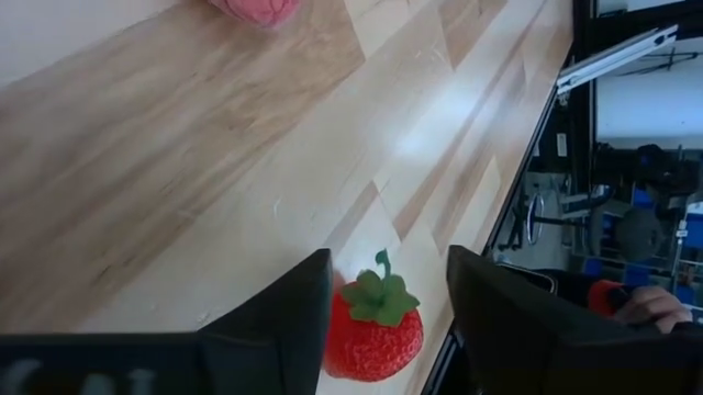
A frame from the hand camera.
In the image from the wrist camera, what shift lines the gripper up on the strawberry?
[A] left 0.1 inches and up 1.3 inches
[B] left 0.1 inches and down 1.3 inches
B
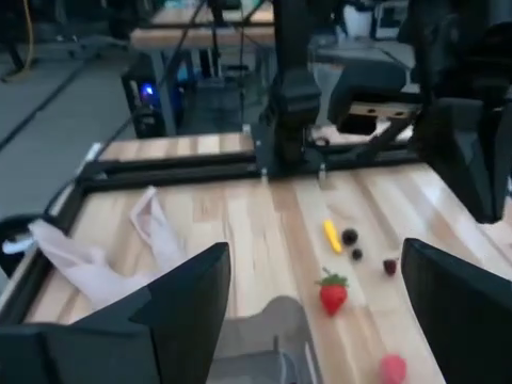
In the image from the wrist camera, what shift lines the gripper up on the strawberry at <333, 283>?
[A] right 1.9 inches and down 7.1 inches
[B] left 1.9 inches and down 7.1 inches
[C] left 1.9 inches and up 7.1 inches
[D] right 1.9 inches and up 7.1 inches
A
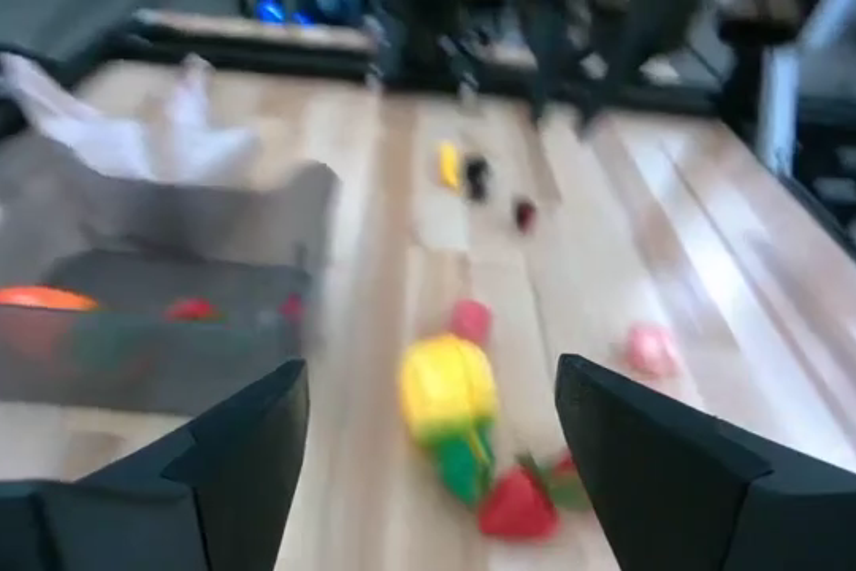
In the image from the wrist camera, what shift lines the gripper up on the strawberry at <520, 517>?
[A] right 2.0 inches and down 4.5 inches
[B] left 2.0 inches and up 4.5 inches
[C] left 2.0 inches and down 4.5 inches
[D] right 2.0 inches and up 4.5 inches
A
